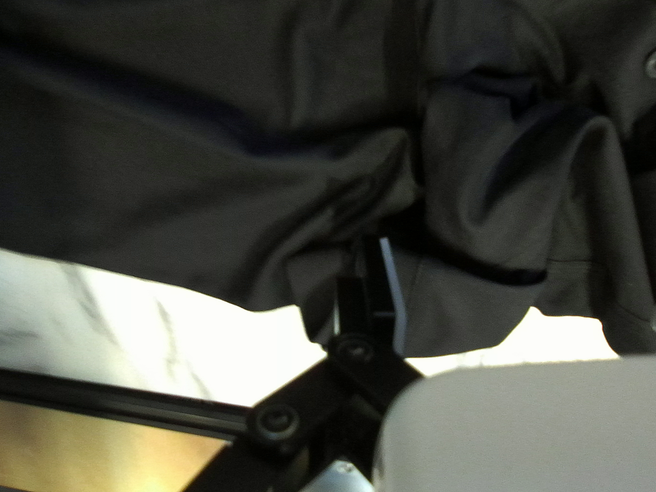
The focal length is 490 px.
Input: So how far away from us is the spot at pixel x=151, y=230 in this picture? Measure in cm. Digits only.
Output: 29
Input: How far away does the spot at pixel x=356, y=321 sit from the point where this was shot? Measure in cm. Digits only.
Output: 12
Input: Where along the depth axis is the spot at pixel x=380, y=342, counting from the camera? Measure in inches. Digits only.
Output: 4
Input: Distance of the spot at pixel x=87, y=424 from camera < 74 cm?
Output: yes
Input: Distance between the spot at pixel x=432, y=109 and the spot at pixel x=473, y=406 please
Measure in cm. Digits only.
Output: 15
